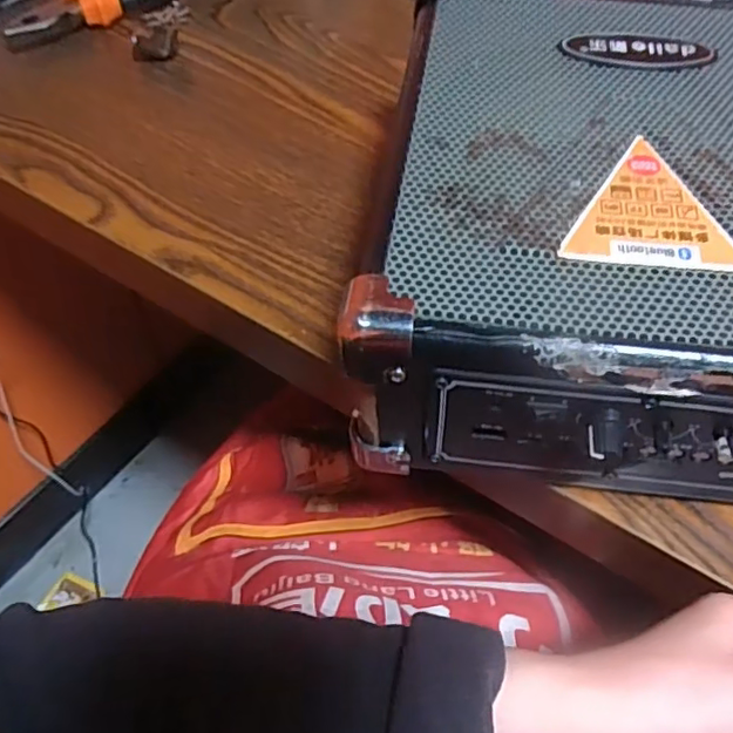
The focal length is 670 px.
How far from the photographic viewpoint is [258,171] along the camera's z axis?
0.417 metres

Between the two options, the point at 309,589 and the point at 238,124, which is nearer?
the point at 309,589

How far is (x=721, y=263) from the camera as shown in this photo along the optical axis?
0.776ft

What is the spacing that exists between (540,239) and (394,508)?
0.227 m

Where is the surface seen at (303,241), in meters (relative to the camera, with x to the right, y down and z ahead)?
(-0.034, -0.069, 0.384)

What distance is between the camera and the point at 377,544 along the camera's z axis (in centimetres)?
38.3

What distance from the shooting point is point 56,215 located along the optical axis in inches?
15.71

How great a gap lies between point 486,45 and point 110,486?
3.031ft

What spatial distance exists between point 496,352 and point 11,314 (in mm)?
727

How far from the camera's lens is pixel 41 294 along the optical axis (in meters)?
0.824

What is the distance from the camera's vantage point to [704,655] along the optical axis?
212 mm

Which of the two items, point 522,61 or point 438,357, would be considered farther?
point 522,61

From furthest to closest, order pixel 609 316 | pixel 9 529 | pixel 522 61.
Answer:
pixel 9 529, pixel 522 61, pixel 609 316

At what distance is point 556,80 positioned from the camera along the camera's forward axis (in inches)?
12.11

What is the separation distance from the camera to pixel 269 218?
0.393 meters

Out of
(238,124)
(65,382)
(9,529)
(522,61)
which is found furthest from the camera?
(9,529)

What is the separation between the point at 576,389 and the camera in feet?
0.744

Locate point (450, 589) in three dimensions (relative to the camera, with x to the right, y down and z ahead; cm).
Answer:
(4.3, 11.4, 33.5)

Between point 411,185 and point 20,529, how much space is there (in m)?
0.978

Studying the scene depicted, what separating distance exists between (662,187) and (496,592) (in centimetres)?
20.6

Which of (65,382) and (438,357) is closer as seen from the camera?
(438,357)

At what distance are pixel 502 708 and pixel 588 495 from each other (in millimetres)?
111

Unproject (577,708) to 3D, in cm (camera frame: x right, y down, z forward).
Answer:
(6.7, 10.9, 20.2)
